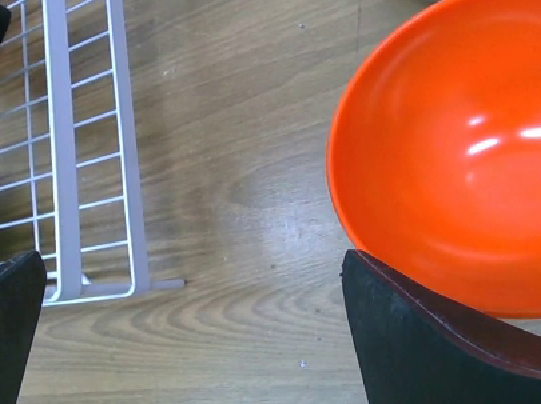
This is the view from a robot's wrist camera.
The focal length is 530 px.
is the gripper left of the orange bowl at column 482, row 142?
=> yes
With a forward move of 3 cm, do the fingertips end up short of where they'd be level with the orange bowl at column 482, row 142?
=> yes
